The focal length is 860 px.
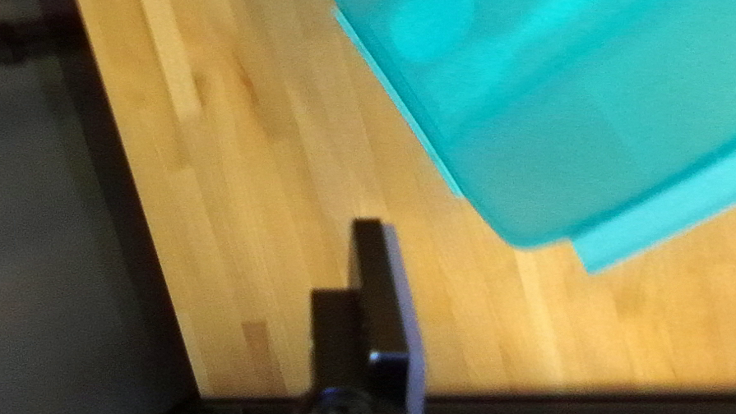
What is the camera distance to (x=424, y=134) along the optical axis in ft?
1.52

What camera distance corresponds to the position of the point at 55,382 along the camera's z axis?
0.80 metres

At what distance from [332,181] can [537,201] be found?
227mm

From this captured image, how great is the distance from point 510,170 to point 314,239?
0.25m

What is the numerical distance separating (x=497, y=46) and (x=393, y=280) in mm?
317

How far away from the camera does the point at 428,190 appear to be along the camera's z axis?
60.1 centimetres

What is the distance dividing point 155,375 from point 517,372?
435 mm

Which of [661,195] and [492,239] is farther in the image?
[492,239]

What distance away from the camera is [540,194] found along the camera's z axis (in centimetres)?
43.6

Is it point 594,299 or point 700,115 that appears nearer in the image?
point 700,115

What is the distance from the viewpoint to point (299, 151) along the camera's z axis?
2.110 feet

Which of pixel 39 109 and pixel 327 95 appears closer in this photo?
pixel 327 95

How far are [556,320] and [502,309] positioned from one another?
0.04 metres

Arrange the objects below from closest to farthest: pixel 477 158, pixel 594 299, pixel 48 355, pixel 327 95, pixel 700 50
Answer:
pixel 700 50 < pixel 477 158 < pixel 594 299 < pixel 327 95 < pixel 48 355

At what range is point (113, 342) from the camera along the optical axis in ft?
2.80

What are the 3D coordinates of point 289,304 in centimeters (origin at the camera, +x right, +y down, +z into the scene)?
(-6.3, 7.8, 69.1)

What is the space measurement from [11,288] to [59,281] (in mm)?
53

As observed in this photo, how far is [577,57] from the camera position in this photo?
404 mm

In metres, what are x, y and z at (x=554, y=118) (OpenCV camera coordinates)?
(0.087, -0.042, 0.418)

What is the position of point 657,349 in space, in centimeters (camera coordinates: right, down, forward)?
(17.7, 8.8, 55.7)

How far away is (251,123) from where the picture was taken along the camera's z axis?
658 millimetres

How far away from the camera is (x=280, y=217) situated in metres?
0.67

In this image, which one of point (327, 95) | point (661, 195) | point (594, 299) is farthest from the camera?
point (327, 95)
